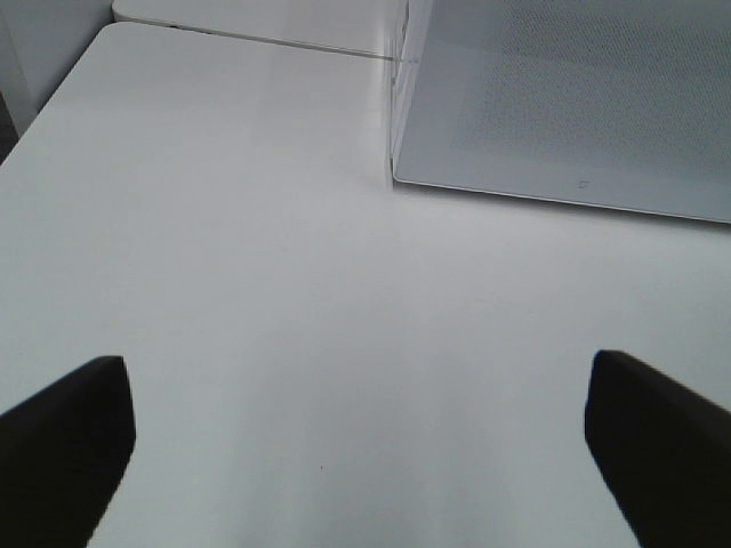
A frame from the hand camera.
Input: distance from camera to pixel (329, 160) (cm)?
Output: 53.4 cm.
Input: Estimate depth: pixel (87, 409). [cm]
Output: 10.2 cm.
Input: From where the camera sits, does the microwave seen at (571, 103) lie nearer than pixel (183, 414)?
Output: No.
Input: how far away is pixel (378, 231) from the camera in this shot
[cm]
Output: 47.9 cm.
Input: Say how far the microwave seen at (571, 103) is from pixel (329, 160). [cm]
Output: 21.8 cm.
